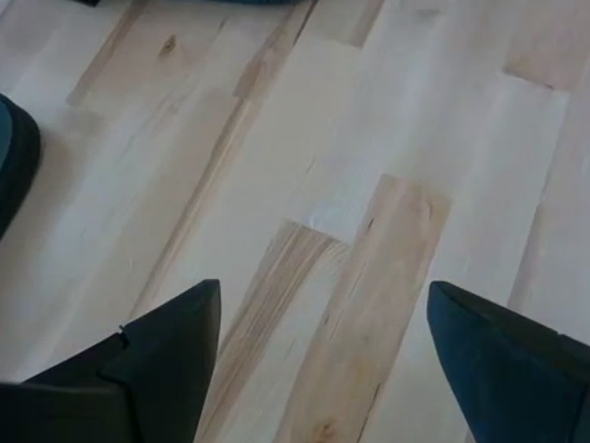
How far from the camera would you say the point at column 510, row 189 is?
23.9 centimetres

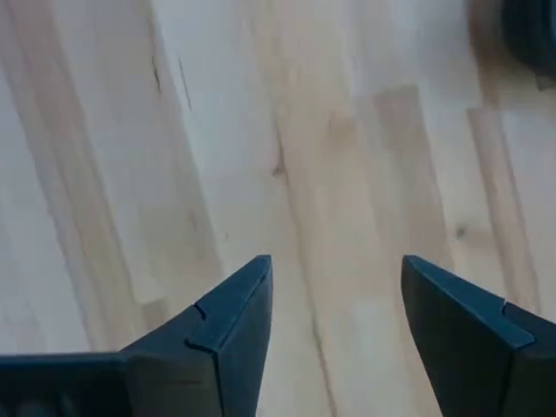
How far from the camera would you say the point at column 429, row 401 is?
22.1 centimetres

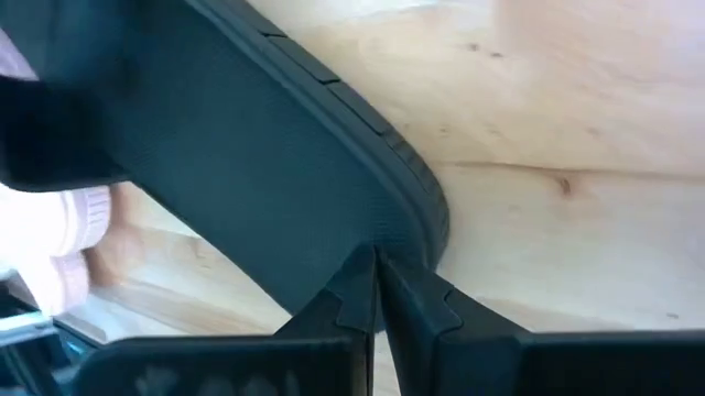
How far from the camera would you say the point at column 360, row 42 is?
10.2 centimetres

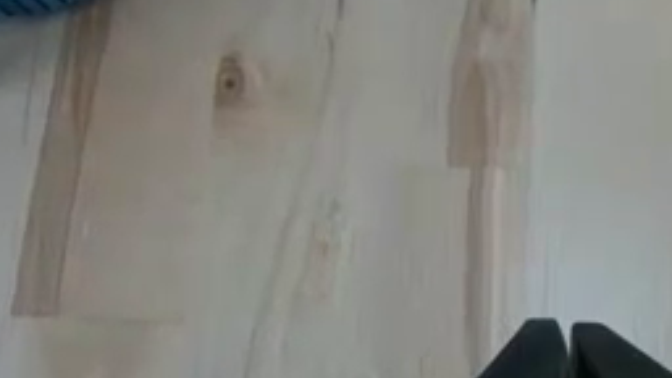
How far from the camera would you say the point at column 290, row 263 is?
22.8 centimetres

